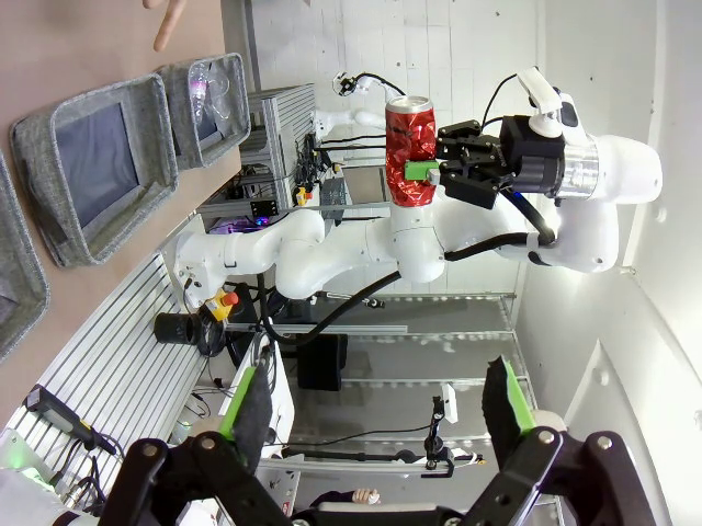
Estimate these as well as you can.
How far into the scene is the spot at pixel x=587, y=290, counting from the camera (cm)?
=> Estimated at 238 centimeters.
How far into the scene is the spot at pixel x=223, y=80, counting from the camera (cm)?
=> Estimated at 89 centimeters.
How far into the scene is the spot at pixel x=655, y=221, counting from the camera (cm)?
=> Estimated at 159 centimeters.
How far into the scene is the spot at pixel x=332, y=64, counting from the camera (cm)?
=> Estimated at 315 centimeters.
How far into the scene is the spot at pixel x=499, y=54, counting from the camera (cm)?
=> Estimated at 285 centimeters.
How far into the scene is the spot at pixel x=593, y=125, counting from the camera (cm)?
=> Estimated at 211 centimeters.
